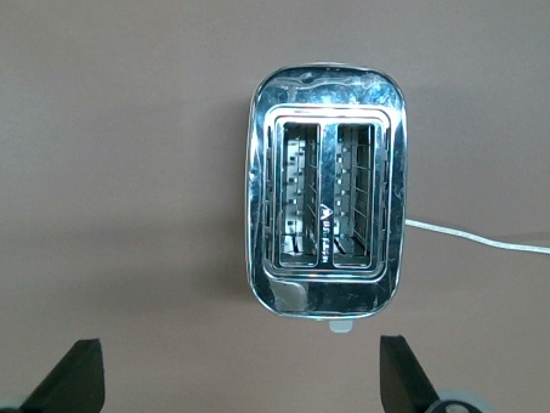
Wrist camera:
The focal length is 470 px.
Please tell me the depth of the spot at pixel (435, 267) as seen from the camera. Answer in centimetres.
64.5 centimetres
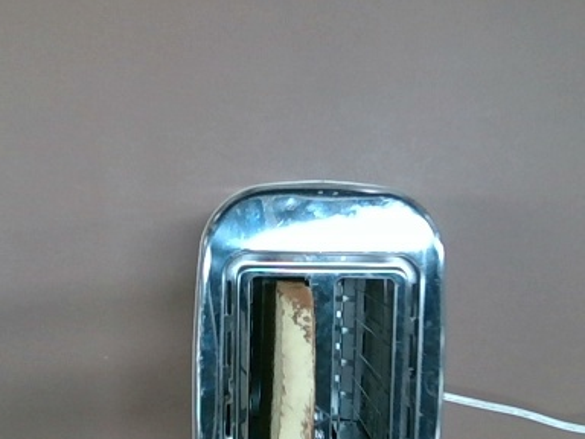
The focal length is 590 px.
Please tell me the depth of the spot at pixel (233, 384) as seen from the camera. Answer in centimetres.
36.0 centimetres
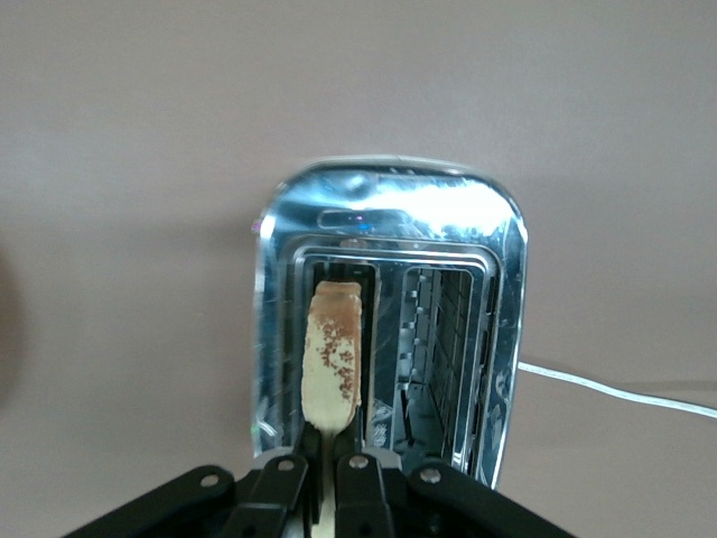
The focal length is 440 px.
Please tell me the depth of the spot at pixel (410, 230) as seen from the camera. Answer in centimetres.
23.0 centimetres
